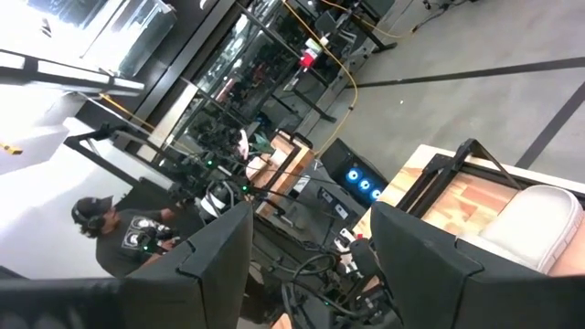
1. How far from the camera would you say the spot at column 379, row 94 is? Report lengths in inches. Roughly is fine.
137
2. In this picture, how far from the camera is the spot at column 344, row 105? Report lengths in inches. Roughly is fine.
167
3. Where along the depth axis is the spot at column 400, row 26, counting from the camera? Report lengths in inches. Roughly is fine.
169
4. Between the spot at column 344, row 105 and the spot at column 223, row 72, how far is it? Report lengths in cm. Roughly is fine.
192
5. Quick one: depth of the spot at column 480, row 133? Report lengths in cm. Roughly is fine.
184
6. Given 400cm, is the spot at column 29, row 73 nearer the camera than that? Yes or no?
Yes
